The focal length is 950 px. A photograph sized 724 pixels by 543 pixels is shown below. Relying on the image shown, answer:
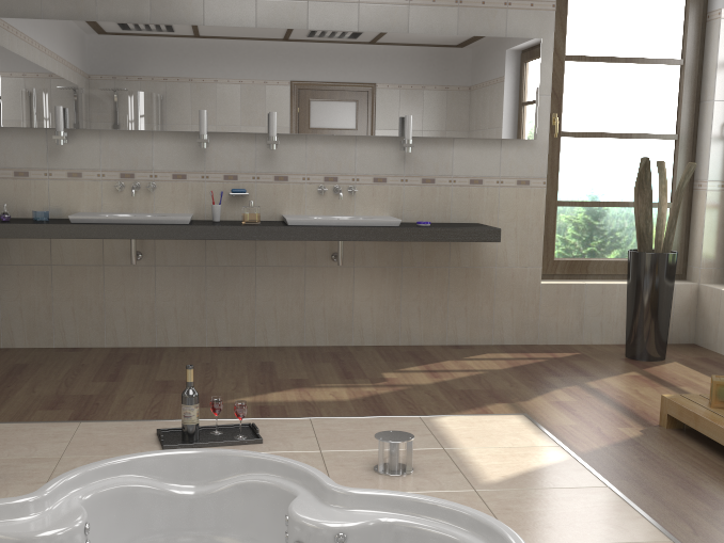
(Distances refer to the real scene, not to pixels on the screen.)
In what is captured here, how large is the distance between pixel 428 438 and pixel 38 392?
1977 millimetres

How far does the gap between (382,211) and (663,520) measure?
3.18 m

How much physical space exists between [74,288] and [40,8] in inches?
63.6

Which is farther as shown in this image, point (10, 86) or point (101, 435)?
point (10, 86)

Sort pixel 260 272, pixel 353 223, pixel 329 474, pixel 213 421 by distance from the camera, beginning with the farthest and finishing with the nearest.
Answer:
pixel 260 272 > pixel 353 223 > pixel 213 421 > pixel 329 474

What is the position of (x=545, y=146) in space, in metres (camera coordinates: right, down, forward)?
(1.14, -0.78, 5.98)

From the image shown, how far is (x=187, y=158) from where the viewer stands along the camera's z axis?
5.68m

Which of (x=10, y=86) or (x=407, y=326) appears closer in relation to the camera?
(x=10, y=86)

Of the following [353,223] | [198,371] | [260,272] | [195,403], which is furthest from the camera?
[260,272]

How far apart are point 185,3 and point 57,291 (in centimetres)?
186

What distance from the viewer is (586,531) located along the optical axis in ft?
9.66

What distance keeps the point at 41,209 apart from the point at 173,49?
1.22m

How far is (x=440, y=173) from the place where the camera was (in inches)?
232

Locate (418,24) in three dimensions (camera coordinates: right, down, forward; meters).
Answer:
(0.34, -1.48, 5.78)

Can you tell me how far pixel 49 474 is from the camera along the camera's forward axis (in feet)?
11.1

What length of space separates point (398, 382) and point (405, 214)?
1.33 metres

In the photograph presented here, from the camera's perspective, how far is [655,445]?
391 cm

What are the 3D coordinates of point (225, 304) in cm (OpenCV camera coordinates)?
(-84, 20, 581)

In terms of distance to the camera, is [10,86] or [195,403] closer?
[195,403]

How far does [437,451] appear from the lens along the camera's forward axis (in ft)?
12.3

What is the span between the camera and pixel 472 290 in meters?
6.02

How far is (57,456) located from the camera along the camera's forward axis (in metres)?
3.60

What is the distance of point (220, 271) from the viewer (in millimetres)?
5784
